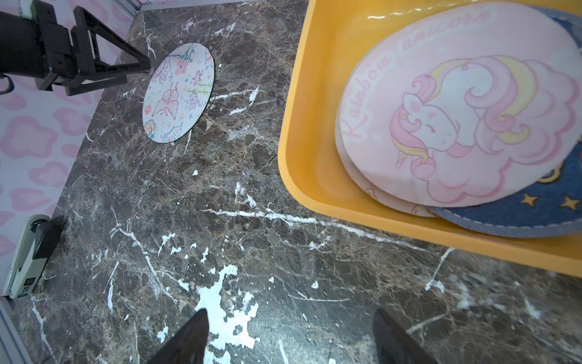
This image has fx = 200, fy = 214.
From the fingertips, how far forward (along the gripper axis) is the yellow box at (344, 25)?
23.7 centimeters or so.

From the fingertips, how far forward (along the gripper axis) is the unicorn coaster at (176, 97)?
32.6 centimeters or so.

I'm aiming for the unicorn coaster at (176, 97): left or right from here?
Left, that's it.

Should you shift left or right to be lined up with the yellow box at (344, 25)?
Right, judging by the image.

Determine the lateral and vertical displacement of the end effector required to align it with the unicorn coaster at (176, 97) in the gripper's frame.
Shift 20.7 centimeters to the left and 5.1 centimeters up.

